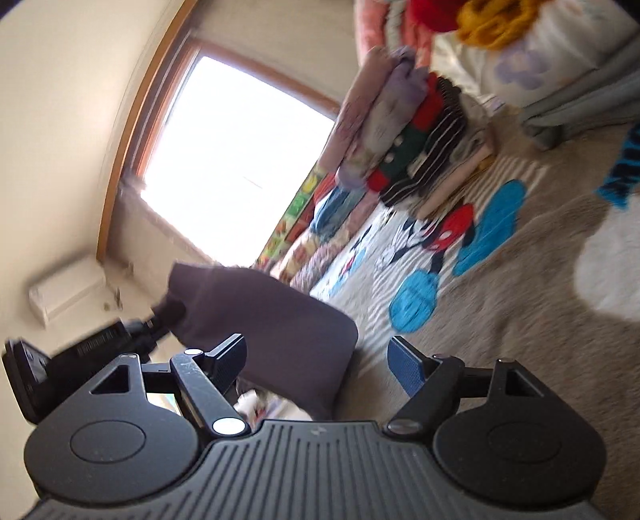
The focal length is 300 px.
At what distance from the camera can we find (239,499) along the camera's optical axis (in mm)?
37

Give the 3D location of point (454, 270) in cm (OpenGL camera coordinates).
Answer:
(13.1, -0.1, -26.2)

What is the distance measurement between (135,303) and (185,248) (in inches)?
35.77

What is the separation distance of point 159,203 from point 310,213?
1.253 m

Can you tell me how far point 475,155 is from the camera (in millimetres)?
325

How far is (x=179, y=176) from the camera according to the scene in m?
2.183

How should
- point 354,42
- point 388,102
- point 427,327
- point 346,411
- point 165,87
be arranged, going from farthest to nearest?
point 165,87, point 354,42, point 388,102, point 346,411, point 427,327

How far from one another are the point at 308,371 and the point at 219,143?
7.032 feet

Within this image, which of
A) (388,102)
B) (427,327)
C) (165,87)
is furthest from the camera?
(165,87)

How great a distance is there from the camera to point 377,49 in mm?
297

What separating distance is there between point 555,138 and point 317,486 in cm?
29.1

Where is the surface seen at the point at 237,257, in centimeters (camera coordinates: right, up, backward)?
(-58.7, 9.3, -217.2)

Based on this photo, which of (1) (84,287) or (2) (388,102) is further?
(1) (84,287)

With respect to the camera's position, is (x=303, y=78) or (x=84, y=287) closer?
(x=303, y=78)

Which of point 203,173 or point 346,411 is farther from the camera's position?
point 203,173

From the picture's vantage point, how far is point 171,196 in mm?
2218

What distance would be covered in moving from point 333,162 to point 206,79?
209.3 cm

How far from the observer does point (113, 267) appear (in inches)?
99.89

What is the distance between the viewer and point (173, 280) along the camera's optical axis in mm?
262

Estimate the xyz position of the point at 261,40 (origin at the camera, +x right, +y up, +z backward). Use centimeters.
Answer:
(-37.1, 155.0, -155.3)

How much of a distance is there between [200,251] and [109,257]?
141.3 cm

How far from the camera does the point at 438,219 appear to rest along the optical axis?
40.5 cm

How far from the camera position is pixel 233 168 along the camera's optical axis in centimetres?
207.3
